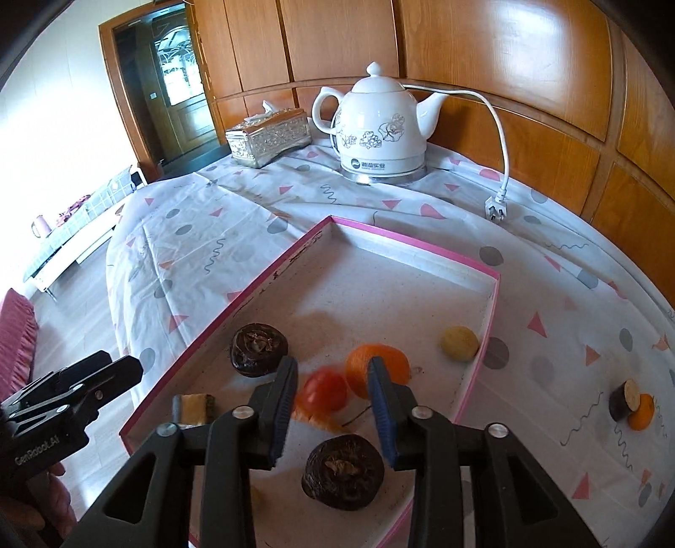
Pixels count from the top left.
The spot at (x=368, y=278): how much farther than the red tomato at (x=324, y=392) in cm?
8.6 centimeters
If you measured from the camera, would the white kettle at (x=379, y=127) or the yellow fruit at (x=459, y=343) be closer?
the yellow fruit
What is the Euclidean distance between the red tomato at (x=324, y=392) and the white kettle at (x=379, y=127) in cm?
34.2 centimeters
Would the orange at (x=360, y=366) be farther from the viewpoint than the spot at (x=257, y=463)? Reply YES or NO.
YES
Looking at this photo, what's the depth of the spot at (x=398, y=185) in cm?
37.4 centimeters
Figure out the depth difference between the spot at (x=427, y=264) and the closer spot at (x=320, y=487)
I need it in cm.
12.0 centimeters
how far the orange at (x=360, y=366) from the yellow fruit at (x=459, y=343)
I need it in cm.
7.7 centimeters
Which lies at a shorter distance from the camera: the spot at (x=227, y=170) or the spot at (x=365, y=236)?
the spot at (x=365, y=236)
